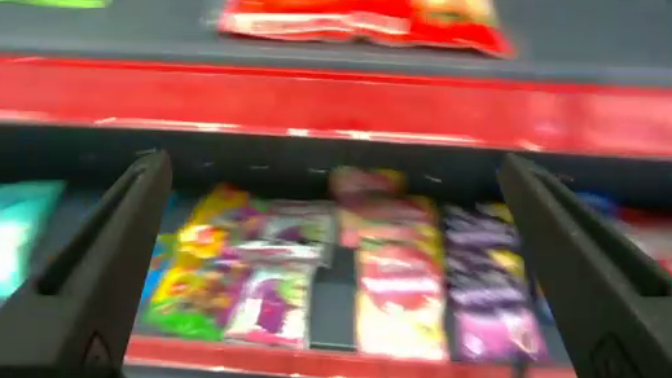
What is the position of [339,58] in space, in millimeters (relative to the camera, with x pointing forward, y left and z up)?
(253, -2, 76)

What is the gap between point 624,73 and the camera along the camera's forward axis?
0.261 meters

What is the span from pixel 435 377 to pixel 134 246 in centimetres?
55.4

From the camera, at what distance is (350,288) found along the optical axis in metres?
0.617

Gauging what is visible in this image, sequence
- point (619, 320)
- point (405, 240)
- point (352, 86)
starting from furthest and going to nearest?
1. point (405, 240)
2. point (352, 86)
3. point (619, 320)

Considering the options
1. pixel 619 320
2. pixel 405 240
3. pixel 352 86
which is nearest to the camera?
pixel 619 320

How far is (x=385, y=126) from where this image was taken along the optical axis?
25.6 cm

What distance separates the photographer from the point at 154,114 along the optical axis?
0.255 metres

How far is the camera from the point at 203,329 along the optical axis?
1.775 ft

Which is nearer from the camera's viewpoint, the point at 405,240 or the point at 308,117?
the point at 308,117

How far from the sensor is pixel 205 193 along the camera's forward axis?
0.704m

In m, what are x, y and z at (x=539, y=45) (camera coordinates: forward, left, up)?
(0.280, -0.128, 0.090)

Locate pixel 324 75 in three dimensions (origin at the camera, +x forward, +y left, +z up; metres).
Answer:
(0.248, 0.007, 0.065)

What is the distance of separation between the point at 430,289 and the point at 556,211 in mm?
513

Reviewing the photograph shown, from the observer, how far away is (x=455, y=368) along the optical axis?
56.1 cm

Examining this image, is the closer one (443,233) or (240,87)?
(240,87)

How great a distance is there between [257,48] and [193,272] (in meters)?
0.420

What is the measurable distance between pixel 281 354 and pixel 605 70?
46.2cm

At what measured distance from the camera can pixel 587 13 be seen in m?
0.320

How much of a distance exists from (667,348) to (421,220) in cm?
61.8

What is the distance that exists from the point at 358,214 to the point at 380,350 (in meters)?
0.215

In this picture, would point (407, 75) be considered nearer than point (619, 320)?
No

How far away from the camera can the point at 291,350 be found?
0.546m
